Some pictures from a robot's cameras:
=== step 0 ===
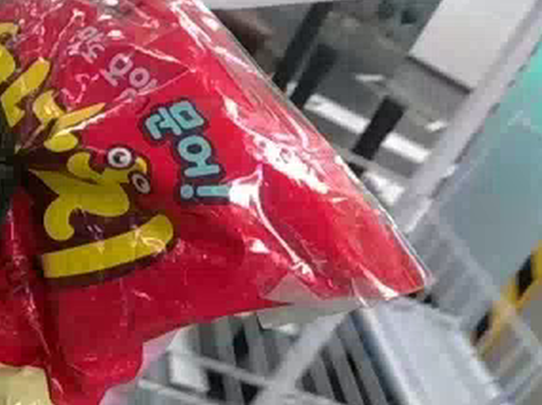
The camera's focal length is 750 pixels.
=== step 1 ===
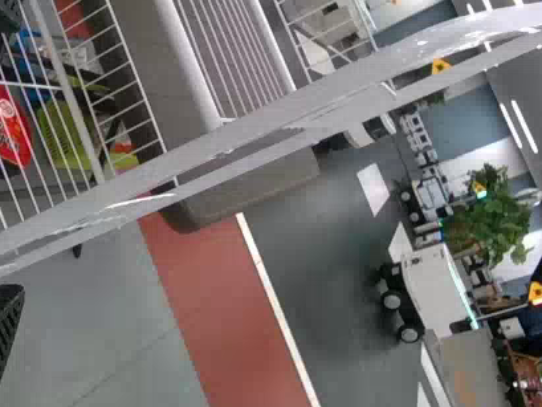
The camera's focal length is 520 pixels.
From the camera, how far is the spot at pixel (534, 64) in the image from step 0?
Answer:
Somewhere near 2.27 m.
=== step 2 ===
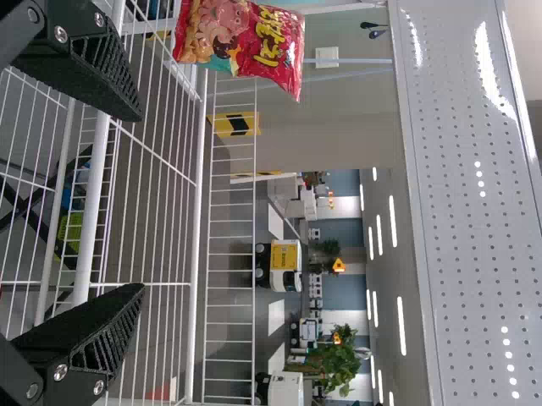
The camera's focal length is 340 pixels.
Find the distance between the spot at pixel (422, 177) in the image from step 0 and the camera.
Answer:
It's 0.62 m away.
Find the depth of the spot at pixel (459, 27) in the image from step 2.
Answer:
0.57 m from the camera.
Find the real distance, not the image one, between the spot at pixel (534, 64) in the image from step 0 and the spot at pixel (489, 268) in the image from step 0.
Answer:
approx 0.67 m
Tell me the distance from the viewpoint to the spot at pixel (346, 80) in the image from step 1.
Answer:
Close to 0.29 m.
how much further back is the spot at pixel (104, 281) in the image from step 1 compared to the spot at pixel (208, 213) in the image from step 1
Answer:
Around 0.95 m, I think.
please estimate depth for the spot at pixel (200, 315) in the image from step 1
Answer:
I'd say 2.12 m.
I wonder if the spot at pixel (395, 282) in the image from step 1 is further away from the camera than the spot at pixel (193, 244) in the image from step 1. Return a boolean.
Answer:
True
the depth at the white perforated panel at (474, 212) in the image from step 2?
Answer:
0.49 m or so.
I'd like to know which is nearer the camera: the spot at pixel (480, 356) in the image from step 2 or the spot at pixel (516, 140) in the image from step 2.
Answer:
The spot at pixel (480, 356) in the image from step 2, it seems.
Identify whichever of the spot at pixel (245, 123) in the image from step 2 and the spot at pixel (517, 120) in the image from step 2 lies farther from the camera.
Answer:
the spot at pixel (245, 123) in the image from step 2
